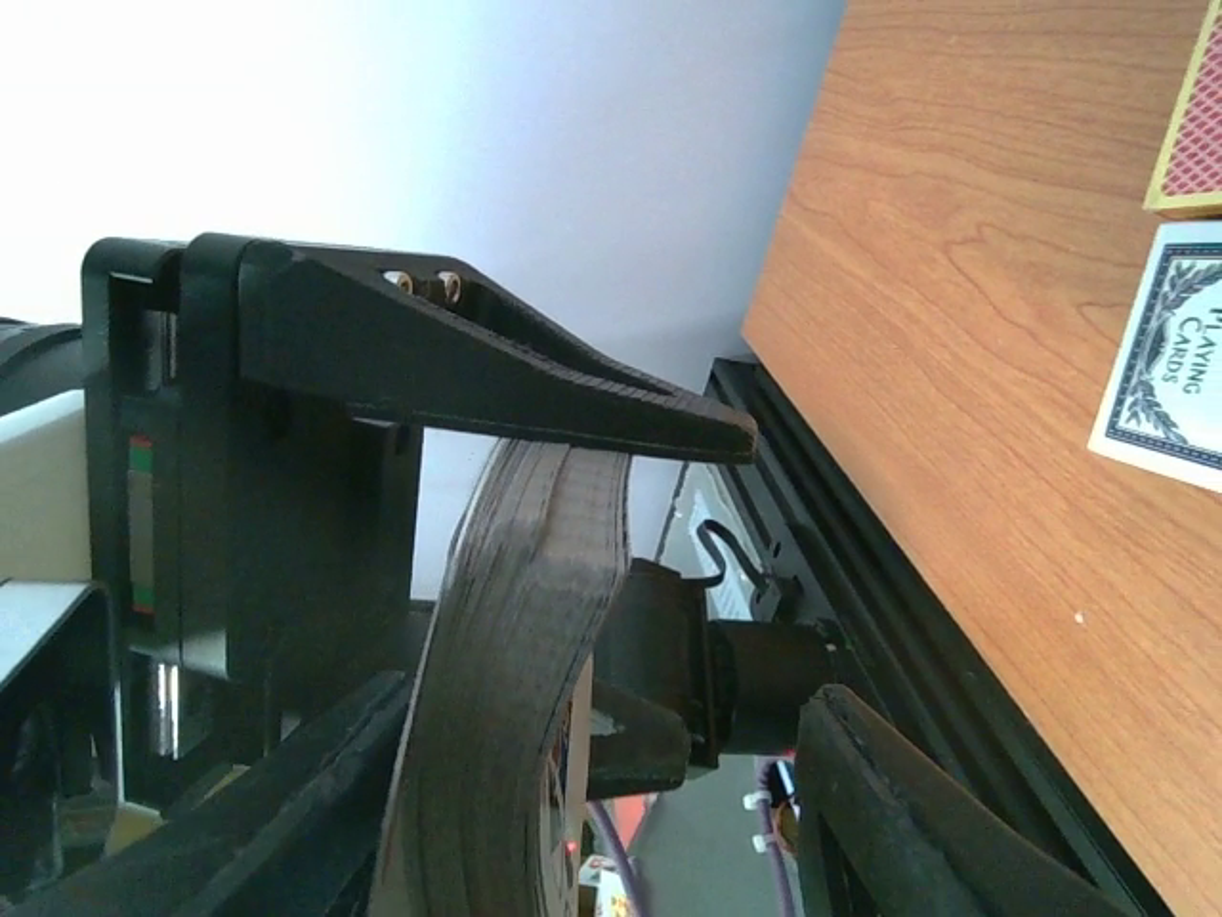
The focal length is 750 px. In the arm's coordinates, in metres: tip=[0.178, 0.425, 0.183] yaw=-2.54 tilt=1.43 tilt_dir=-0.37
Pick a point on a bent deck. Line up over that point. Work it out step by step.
Bent deck: pixel (506, 667)
Going straight down, the gripper lands at: (619, 722)
Offset right in the picture: about 0.020 m, after correcting for the viewing angle (in raw pixels, the point is left of the landing spot)
Offset up in the picture: about 0.001 m
Picture right, in the arm's axes = (cos(yaw), sin(yaw)) = (cos(-2.54), sin(-2.54)) = (-0.824, -0.566)
Picture up, in the arm's axes = (-sin(yaw), cos(yaw)) = (0.566, -0.824)
Move = offset right * picture right + offset up * picture up = 0.020 * (-0.824, -0.566) + 0.001 * (0.566, -0.824) = (-0.016, -0.012) m
New position = tip + move = (0.178, 0.425) + (-0.016, -0.012) = (0.162, 0.413) m
Length of the move = sqrt((-0.016)^2 + (-0.012)^2) = 0.02000 m
Lined up before moving (within 0.02 m)? 0.02000 >= 0.02, so no
